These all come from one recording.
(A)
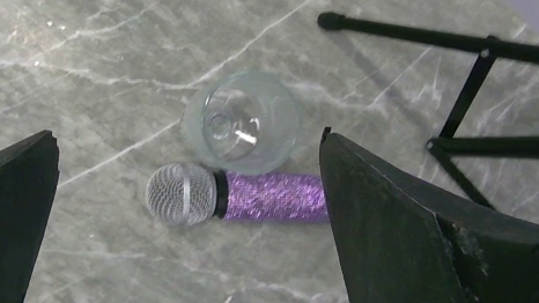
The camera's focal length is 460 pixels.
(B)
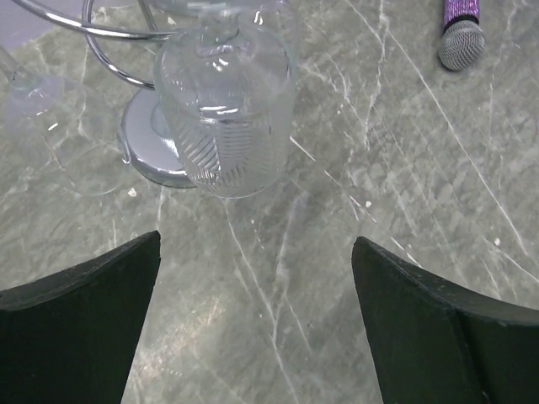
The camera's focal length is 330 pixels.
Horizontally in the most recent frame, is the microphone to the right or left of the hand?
right
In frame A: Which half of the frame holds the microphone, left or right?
left
